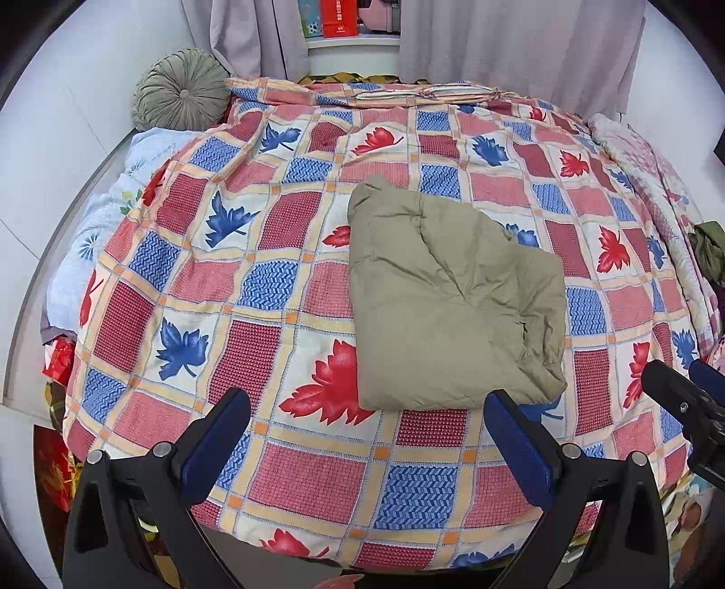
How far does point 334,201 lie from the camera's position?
53.9 cm

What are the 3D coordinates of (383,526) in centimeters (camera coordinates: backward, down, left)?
(-28.9, 28.2, -2.3)

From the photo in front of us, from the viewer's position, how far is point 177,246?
479 mm

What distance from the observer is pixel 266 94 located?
645 millimetres

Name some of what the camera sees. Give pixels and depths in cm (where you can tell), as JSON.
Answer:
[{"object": "round green cushion", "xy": [181, 91]}, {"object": "folded olive-green garment", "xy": [453, 308], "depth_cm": 32.7}, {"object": "patchwork leaf-print quilt", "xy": [290, 471], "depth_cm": 33.6}]

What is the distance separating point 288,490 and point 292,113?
893 millimetres

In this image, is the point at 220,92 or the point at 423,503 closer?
the point at 423,503

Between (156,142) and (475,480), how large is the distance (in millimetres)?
1060

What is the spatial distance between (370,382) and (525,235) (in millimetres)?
454

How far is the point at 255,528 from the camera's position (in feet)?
0.93

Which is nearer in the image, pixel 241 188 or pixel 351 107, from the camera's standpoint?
pixel 241 188

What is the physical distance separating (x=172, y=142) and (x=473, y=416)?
95.0cm

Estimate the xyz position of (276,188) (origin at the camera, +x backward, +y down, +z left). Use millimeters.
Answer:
(-551, -268, 195)

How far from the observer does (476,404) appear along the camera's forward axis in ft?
0.94

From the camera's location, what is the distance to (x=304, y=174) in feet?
1.89

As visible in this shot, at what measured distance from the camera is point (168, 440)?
354mm

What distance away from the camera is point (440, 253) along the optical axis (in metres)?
0.35

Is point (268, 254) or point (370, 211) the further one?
point (268, 254)
